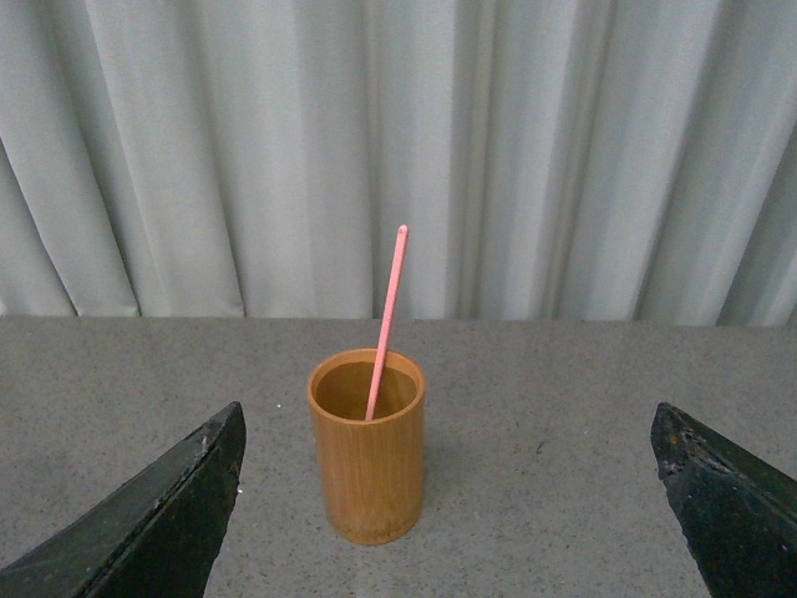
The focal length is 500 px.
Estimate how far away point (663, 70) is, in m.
0.52
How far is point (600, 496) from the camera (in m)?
0.42
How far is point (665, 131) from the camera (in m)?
0.55
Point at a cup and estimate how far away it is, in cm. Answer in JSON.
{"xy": [369, 460], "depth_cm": 33.0}
